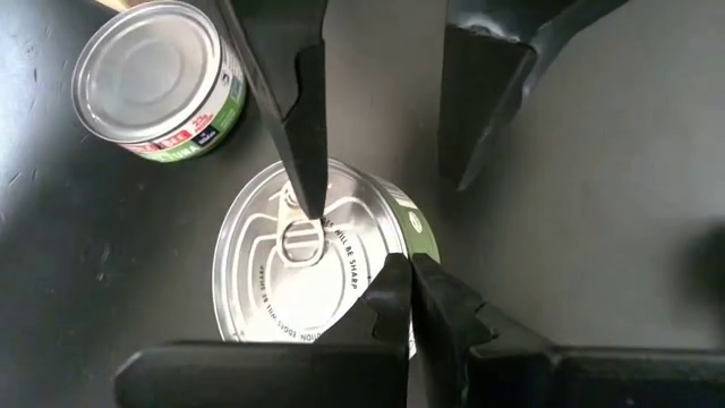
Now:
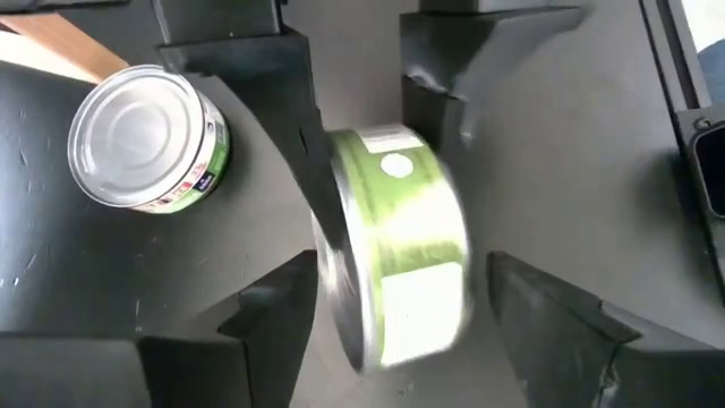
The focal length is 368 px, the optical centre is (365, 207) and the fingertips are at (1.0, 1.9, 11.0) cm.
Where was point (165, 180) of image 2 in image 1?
[164, 124]
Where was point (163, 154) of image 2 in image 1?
[168, 96]
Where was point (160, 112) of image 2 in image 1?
[177, 52]
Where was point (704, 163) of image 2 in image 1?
out of view
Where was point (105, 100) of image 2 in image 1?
[126, 28]
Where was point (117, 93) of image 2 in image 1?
[140, 23]
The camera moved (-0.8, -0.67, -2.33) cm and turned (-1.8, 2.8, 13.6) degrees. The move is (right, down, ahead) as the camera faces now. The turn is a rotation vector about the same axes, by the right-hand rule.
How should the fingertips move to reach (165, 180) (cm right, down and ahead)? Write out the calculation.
Same point in image 1: (164, 124)
Lens distortion: small
Without the rotation = (164, 124) rotated by (1.8, -2.8, -13.6) degrees = (123, 163)
Shift in x = 123 − 165 = -42 px
Pixels from centre = 123 − 365 = -242 px
Depth = (focal length × move right − pixels from centre × move ahead) ÷ shift = (368 × (-0.8) − (-242) × (-2.33)) ÷ (-42) = (-294.4 − 563.86) ÷ (-42) = -858.26 ÷ (-42) = 20.4 cm
Right of the camera = (x − centre x) × depth ÷ focal length = (165 − 365) × 20.4 ÷ 368 = -11.1 cm
Down from the camera = (y − centre y) × depth ÷ focal length = (180 − 207) × 20.4 ÷ 368 = -1.5 cm
Offset = (right, down, depth) − fingertips = (-11.1, -1.5, 20.4) − (1.0, 1.9, 11.0) = (-12.1, -3.4, 9.4) cm
Would the fingertips close on that exact spot? no
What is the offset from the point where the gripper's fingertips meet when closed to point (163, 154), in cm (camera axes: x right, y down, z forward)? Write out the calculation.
Same point in image 1: (168, 96)
Lens distortion: small
Without the rotation = (168, 96) rotated by (1.8, -2.8, -13.6) degrees = (120, 134)
Shift in x = 120 − 163 = -43 px
Pixels from centre = 120 − 365 = -245 px
Depth = (focal length × move right − pixels from centre × move ahead) ÷ shift = (368 × (-0.8) − (-245) × (-2.33)) ÷ (-43) = (-294.4 − 570.85) ÷ (-43) = -865.25 ÷ (-43) = 20.1 cm
Right of the camera = (x − centre x) × depth ÷ focal length = (163 − 365) × 20.1 ÷ 368 = -11.0 cm
Down from the camera = (y − centre y) × depth ÷ focal length = (154 − 207) × 20.1 ÷ 368 = -2.9 cm
Offset = (right, down, depth) − fingertips = (-11.0, -2.9, 20.1) − (1.0, 1.9, 11.0) = (-12.0, -4.8, 9.1) cm
Would the fingertips close on that exact spot? no
